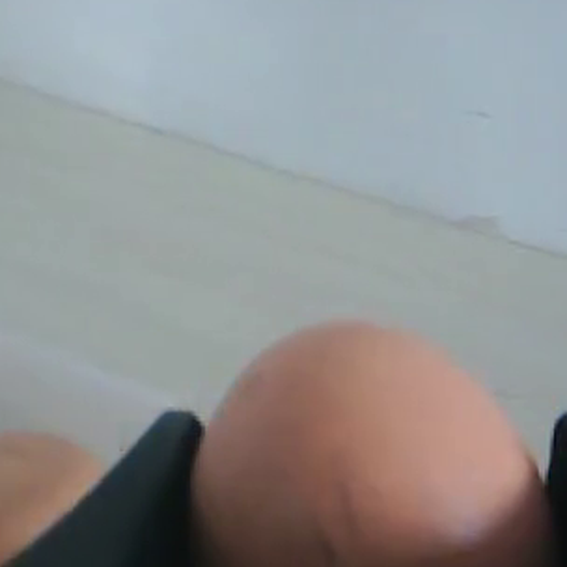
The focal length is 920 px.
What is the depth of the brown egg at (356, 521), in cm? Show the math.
True size ~ 3.9 cm
Edge pixels: (193, 521), (551, 521)
Size in pixels = 551 - 193 = 358 px
Distance = focal length * true size / size in pixels = 920 * 3.9 / 358 = 10.0 cm
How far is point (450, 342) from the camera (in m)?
0.41
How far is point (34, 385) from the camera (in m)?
0.37
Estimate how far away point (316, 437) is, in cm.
9.8
